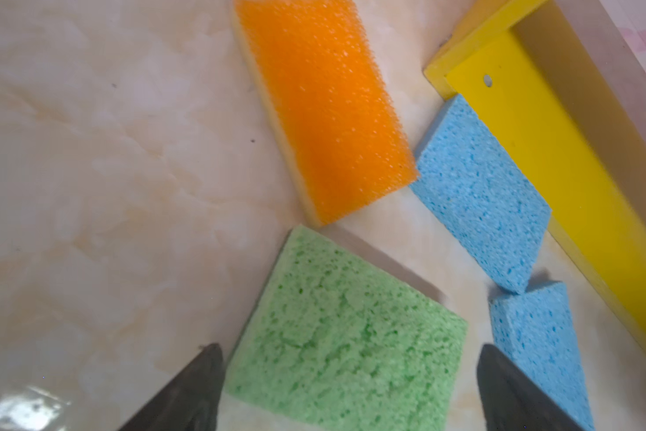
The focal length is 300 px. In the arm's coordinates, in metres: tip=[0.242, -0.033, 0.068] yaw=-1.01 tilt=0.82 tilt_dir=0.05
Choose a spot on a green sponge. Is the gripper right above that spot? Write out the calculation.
Green sponge: at (344, 336)
Going straight down, the gripper lands at: (299, 335)
Error right in the picture ≈ 0.023 m
Error up in the picture ≈ -0.003 m
Picture right, in the arm's axes = (cos(yaw), sin(yaw)) = (cos(-1.01), sin(-1.01)) = (0.532, -0.847)
Picture up, in the arm's axes = (-sin(yaw), cos(yaw)) = (0.847, 0.532)
Move = error right × picture right + error up × picture up = 0.023 × (0.532, -0.847) + (-0.003) × (0.847, 0.532) = (0.010, -0.021) m
Target = tip + move = (0.242, -0.033) + (0.010, -0.021) = (0.252, -0.054) m
Distance to move = √(0.010² + (-0.021)²) = 0.023 m
Lined up (within 0.02 m)? 0.023 ≥ 0.02, so no
